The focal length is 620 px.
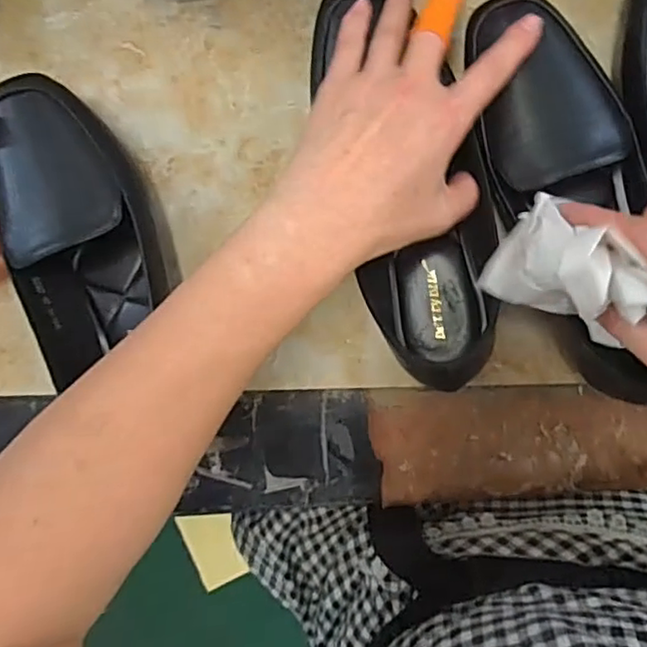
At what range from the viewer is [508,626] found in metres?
0.281

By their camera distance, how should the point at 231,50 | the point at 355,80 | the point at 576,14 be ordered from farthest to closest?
the point at 231,50 → the point at 576,14 → the point at 355,80

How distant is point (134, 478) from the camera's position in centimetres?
26.5

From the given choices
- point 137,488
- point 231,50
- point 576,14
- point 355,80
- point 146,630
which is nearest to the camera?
point 137,488

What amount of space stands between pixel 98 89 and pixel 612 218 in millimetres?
343

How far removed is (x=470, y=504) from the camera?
0.428 m

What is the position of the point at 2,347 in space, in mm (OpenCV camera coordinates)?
(-212, 11, 450)

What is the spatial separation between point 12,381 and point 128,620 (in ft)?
3.006

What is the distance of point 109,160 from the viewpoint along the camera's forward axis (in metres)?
0.386

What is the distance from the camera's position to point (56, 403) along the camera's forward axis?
282 millimetres

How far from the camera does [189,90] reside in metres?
0.405

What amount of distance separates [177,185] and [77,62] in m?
0.114

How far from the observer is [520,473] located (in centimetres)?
39.4

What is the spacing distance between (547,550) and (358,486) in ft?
0.399

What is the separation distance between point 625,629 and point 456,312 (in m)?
0.172

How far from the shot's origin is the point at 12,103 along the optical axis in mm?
400

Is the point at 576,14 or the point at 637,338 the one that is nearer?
the point at 637,338

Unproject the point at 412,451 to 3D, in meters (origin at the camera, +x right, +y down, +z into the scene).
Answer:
(0.061, 0.079, 0.407)

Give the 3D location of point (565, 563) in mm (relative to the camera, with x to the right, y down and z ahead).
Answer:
(140, 133, 356)

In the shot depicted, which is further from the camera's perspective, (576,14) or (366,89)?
(576,14)

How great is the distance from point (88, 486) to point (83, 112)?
0.795 feet

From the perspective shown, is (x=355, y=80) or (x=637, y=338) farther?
(x=355, y=80)

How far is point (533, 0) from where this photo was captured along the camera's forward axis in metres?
0.320
